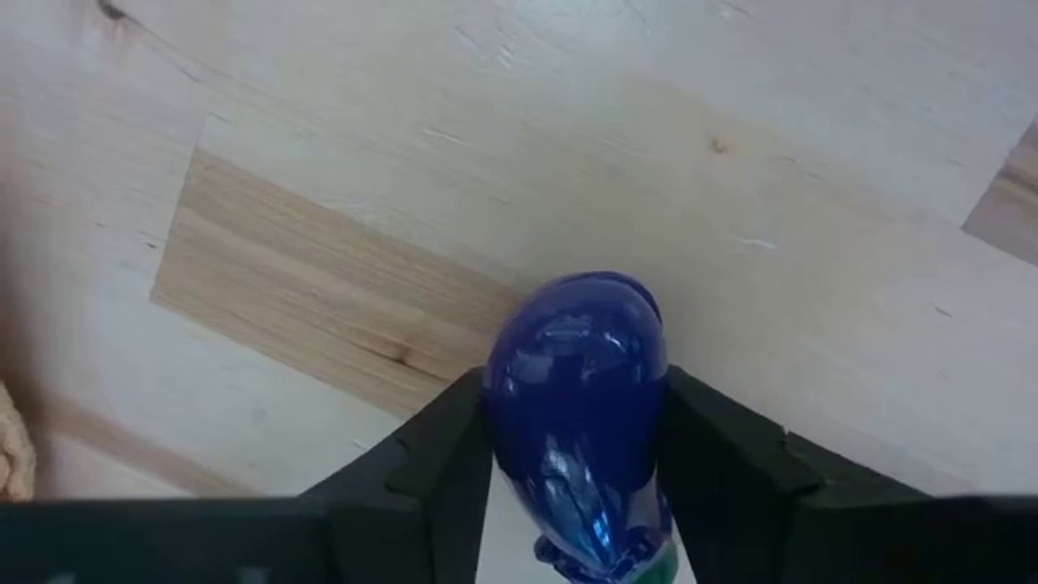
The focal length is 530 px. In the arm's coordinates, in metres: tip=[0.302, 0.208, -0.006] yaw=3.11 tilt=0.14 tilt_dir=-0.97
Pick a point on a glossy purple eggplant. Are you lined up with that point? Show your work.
Glossy purple eggplant: pixel (578, 356)
Going straight down, the gripper lands at: (572, 384)
Error right in the picture: about 0.001 m
Error up in the picture: about 0.014 m
Picture right, in the arm's axes = (cos(yaw), sin(yaw)) = (cos(3.11), sin(3.11)) = (-1.000, 0.032)
Picture up, in the arm's axes = (-sin(yaw), cos(yaw)) = (-0.032, -1.000)
Move = error right * picture right + error up * picture up = 0.001 * (-1.000, 0.032) + 0.014 * (-0.032, -1.000) = (-0.001, -0.014) m
New position = tip + move = (0.302, 0.208) + (-0.001, -0.014) = (0.301, 0.194) m
Length of the move = sqrt((-0.001)^2 + (-0.014)^2) = 0.014 m
Lined up (within 0.02 m)? 0.014 < 0.02, so yes
